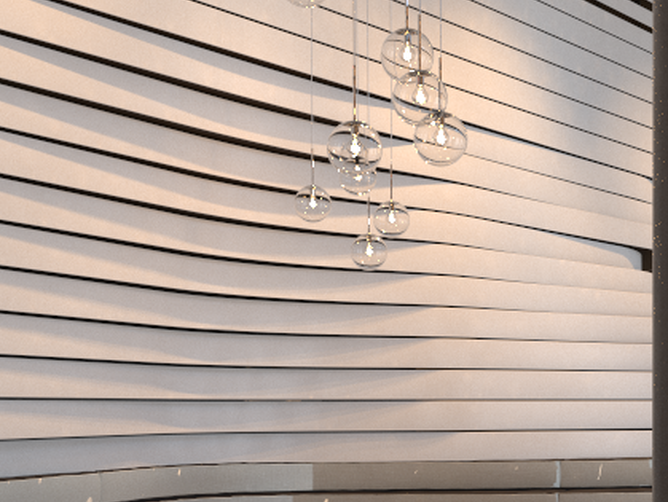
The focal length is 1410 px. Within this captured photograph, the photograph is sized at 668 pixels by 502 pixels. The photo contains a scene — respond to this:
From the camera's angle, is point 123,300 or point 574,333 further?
point 574,333

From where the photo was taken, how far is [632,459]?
808 cm

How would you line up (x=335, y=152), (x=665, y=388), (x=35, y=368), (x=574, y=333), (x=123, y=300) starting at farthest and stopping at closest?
1. (x=574, y=333)
2. (x=123, y=300)
3. (x=35, y=368)
4. (x=335, y=152)
5. (x=665, y=388)

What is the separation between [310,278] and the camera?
7.78 m

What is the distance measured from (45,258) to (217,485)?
2054 mm

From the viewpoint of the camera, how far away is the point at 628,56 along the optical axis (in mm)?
10008

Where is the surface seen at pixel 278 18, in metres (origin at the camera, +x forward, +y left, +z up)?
(7.14, 0.25, 1.11)

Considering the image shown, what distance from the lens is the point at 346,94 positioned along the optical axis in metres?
7.59

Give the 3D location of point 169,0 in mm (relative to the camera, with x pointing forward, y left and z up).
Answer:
(6592, 709, 1087)

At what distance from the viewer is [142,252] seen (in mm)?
6883

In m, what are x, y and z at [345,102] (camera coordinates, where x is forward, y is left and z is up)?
(7.57, -0.07, 0.76)

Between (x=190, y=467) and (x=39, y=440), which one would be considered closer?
(x=39, y=440)

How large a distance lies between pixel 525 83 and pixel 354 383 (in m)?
2.27

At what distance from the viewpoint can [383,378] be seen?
316 inches

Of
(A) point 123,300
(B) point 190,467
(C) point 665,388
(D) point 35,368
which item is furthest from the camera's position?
(B) point 190,467

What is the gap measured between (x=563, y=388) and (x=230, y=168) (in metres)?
2.52

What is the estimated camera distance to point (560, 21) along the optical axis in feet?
30.5

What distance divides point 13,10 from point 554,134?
13.6ft

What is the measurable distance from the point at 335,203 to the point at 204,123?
111 centimetres

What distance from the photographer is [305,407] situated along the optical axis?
315 inches

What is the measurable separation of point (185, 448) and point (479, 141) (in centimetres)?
253

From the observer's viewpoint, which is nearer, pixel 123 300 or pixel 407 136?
pixel 123 300

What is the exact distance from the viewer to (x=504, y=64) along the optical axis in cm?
873
